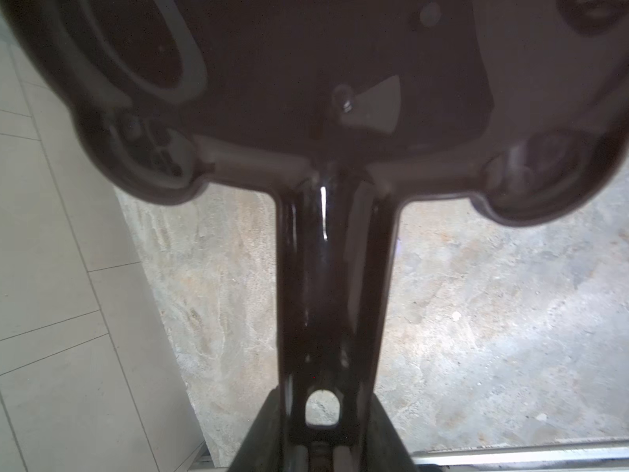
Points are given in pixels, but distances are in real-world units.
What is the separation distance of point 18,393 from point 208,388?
219mm

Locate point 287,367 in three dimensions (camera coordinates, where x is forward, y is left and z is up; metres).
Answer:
(0.070, 0.007, -0.034)

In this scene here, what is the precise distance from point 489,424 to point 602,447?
0.084m

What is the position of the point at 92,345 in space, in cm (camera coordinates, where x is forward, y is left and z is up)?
(38.9, 33.3, -15.3)

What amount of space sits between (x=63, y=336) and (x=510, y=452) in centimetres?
56.4

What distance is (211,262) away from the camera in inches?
14.69

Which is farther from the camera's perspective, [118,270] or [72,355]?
[118,270]

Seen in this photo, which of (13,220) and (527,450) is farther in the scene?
(13,220)

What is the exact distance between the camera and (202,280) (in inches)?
15.05

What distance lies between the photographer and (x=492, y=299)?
0.796 feet

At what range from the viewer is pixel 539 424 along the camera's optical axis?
0.234 m

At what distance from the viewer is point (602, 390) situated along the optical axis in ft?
0.707

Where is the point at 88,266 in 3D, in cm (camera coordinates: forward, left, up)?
(42.4, 36.3, -4.6)

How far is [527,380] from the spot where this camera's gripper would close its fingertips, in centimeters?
25.6

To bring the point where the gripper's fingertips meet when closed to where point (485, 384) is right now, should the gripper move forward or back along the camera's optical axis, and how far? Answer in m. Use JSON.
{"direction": "forward", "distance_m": 0.158}

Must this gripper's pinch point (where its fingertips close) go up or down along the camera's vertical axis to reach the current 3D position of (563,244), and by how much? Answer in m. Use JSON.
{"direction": "up", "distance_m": 0.049}

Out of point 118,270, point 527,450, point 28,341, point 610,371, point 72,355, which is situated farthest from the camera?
point 118,270

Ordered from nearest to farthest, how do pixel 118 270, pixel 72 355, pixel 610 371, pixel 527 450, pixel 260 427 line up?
pixel 260 427, pixel 610 371, pixel 527 450, pixel 72 355, pixel 118 270

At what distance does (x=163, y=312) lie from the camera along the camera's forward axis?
0.419m

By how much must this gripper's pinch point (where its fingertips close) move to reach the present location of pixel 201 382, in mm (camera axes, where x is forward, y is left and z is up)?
(309, 175, -157)

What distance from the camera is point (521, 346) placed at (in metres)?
0.236

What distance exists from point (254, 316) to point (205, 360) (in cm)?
12.0

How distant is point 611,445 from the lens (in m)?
0.215

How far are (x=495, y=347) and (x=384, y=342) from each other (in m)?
0.105

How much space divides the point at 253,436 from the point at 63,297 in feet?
1.564

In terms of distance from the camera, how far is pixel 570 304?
221 mm

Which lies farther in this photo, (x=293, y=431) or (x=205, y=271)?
(x=205, y=271)
